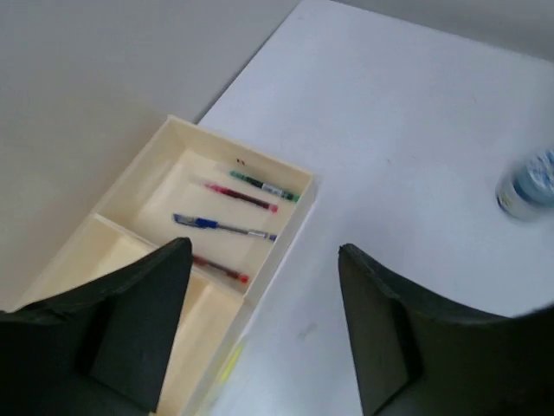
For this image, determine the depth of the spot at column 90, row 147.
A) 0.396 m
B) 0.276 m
A
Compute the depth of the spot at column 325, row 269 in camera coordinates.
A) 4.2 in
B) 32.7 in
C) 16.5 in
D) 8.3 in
C
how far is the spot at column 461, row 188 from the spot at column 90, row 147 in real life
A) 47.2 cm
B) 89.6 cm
A
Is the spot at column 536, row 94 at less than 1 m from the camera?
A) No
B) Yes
B
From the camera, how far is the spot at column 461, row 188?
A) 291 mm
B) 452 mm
B
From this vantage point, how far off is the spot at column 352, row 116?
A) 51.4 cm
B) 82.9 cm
A
